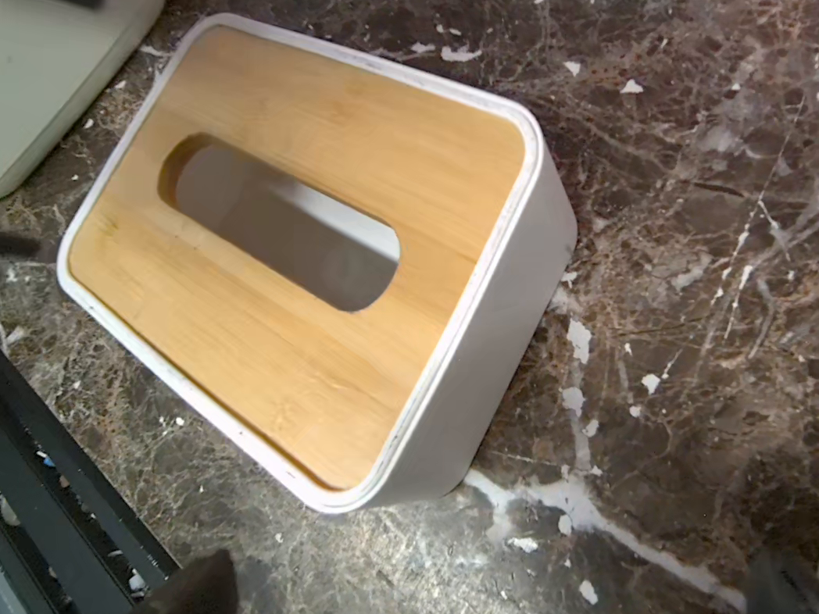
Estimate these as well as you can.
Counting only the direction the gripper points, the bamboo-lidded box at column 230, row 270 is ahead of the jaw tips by 9.7 centimetres.
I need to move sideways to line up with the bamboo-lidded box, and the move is 8.8 centimetres left.
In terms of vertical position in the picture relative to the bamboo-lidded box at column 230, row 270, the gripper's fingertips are further down.
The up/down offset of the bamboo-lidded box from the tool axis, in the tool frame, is 1.2 centimetres up.
